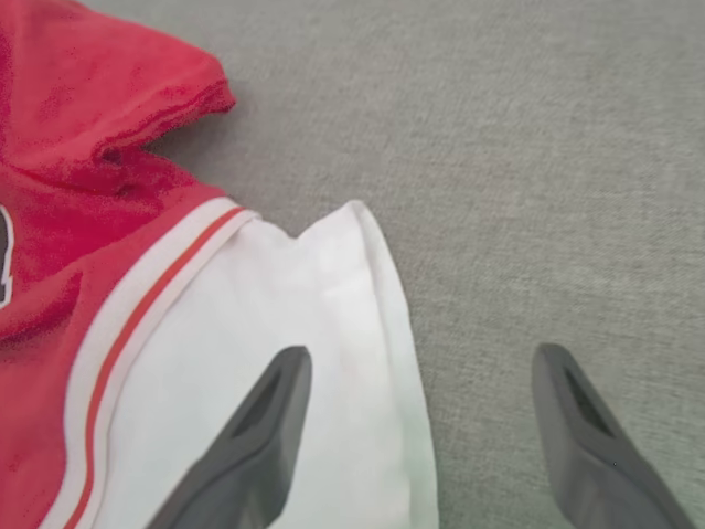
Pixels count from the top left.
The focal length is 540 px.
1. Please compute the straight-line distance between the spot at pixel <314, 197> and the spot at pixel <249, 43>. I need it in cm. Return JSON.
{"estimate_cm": 12.3}
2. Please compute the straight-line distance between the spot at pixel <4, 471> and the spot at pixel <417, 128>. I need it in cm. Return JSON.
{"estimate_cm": 18.7}
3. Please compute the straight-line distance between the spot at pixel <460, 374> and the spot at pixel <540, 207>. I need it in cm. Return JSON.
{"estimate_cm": 6.4}
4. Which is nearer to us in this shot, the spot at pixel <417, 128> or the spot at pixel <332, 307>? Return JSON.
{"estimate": "spot at pixel <332, 307>"}
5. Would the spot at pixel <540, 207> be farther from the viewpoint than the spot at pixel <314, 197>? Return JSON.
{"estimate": false}
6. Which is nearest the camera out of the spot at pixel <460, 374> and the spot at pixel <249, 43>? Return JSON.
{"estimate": "spot at pixel <460, 374>"}
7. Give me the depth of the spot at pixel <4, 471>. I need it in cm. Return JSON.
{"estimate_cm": 18.9}
